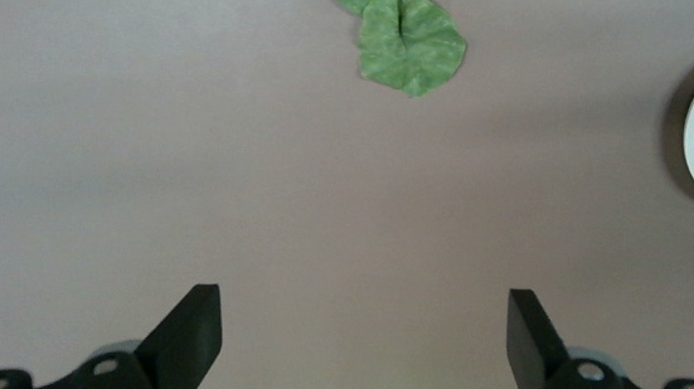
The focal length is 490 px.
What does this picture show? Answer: A gripper's two dark jaws are held over a plain, pale surface with a green leafy item at the top and part of a white rounded object at the right edge.
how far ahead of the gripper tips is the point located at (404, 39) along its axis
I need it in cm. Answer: 35.9
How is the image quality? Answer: The light is soft and somewhat dim, and the picture looks slightly grainy.
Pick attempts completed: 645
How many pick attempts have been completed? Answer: 645 pick attempts
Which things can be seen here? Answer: Green leafy item, white rounded object, two dark gripper jaws, pale surface
